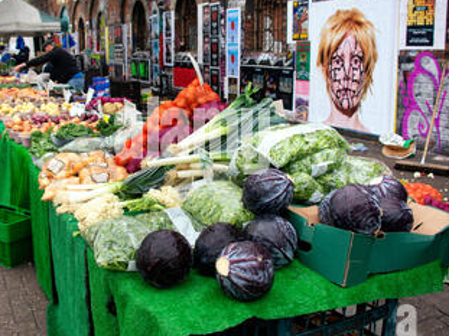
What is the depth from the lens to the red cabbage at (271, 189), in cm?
226.4
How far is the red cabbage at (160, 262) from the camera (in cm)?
201.8
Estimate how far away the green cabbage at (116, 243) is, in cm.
223.2
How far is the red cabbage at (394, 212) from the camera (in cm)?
219.5
